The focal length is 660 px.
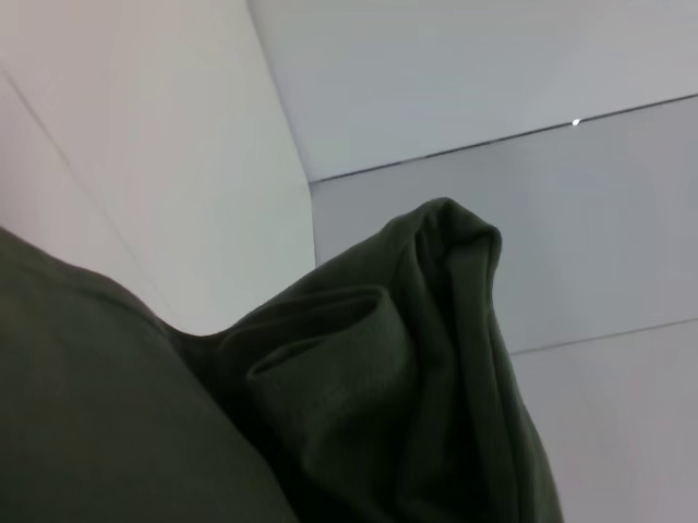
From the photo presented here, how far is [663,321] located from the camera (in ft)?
2.813

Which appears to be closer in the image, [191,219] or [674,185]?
[191,219]

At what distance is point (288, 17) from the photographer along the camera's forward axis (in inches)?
36.15

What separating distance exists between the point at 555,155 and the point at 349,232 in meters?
0.350

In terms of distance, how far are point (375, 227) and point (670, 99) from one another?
515 millimetres

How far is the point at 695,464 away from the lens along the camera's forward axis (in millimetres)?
742

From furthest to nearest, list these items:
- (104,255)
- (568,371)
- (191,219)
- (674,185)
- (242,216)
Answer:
(674,185), (568,371), (242,216), (191,219), (104,255)

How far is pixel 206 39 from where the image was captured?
648mm

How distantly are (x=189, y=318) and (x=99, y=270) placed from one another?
0.381 ft

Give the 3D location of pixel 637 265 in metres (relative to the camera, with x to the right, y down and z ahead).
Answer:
(0.404, -0.001, 0.916)

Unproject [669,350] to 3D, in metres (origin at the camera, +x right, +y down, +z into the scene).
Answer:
(0.406, 0.105, 0.832)

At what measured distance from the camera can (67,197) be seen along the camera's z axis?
31.2 cm

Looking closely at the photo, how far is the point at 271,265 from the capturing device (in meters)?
0.726

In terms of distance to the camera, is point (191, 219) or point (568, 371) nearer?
point (191, 219)

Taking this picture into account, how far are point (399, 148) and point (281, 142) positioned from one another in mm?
229

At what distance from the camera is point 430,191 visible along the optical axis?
1.075 meters

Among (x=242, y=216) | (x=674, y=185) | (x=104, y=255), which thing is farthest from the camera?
(x=674, y=185)

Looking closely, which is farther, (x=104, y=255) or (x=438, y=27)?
(x=438, y=27)

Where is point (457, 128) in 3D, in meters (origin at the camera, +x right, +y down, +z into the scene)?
(0.188, -0.224, 1.081)

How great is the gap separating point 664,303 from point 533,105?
0.376m

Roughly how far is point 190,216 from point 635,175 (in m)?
0.767

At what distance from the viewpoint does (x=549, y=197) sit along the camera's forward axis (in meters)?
1.019

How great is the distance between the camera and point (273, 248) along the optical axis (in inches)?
29.79
